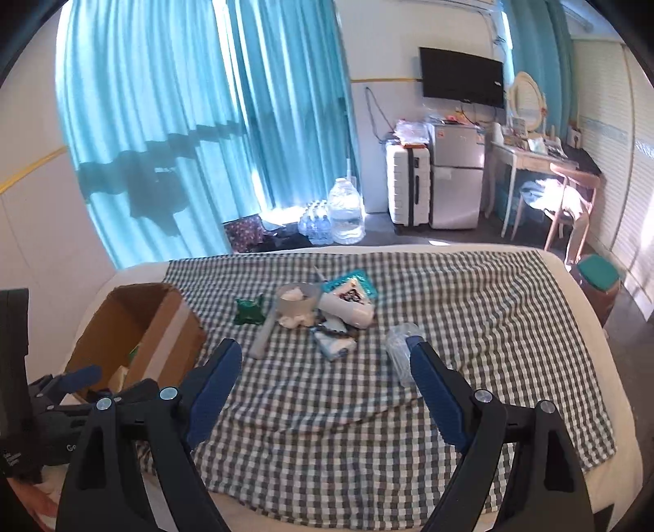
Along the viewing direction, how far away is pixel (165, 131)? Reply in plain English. About 0.99 m.
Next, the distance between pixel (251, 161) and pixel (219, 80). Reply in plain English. ~0.81 m
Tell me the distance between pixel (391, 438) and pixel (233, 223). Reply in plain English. approx 1.82 m
